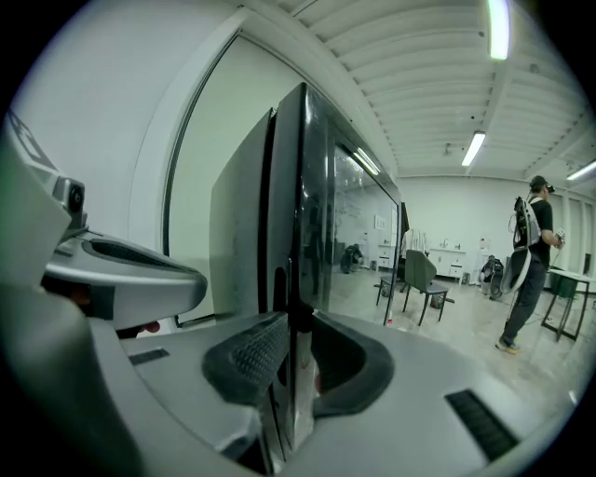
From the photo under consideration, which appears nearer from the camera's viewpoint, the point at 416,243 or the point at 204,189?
the point at 204,189

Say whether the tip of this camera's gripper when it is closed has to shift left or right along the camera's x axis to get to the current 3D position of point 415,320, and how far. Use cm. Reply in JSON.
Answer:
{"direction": "right", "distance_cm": 143.0}

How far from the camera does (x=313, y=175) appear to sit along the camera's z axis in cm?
10.3

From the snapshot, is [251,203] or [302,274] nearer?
[302,274]

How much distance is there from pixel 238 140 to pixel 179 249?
699 mm

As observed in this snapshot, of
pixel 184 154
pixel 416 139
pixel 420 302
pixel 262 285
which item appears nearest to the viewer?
pixel 262 285

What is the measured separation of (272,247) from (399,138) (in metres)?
3.62

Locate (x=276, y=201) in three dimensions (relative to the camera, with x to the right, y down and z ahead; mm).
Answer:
(-20, -30, 112)

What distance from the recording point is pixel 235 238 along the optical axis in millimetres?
160

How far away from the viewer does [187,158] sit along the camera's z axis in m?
0.54

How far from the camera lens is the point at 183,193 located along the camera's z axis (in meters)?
0.55

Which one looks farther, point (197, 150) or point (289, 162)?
point (197, 150)

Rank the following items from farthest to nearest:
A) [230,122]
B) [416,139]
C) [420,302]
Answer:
1. [416,139]
2. [420,302]
3. [230,122]

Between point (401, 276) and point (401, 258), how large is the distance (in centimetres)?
40.2

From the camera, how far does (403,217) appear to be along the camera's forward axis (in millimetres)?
2916

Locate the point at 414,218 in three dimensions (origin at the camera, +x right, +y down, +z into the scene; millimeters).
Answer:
(3242, -562, 3356)

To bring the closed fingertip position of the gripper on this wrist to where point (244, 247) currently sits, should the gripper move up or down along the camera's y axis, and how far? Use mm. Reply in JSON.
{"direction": "up", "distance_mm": 43}

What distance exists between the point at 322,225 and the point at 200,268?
74.4 cm

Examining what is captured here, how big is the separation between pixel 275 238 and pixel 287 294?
45 mm

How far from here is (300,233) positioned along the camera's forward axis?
0.10 metres

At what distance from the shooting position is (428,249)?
227.5 cm

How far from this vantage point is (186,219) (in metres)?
0.57

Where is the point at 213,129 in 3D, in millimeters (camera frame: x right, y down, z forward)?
(-485, -610, 597)

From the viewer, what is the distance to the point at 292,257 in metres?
0.10

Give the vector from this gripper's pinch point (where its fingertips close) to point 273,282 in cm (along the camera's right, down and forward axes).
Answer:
(-1.6, -1.6, 0.6)

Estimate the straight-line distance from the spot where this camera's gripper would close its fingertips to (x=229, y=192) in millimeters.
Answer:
175

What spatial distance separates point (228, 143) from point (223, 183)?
69.2cm
